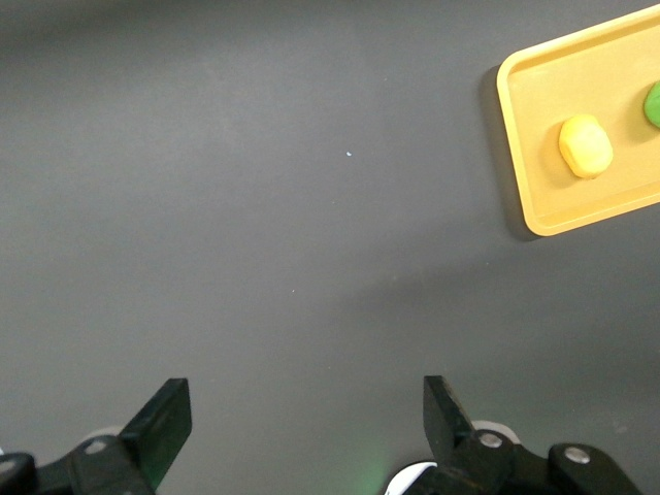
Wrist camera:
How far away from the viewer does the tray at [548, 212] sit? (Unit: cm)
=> It's about 61.2 centimeters away.
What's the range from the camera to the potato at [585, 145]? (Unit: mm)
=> Around 535 millimeters.
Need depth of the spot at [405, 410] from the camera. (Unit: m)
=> 0.691 meters from the camera.
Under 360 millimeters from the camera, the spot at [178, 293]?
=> no
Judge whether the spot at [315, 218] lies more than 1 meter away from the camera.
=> no
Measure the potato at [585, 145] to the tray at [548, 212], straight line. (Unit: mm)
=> Best guess: 114 millimeters.
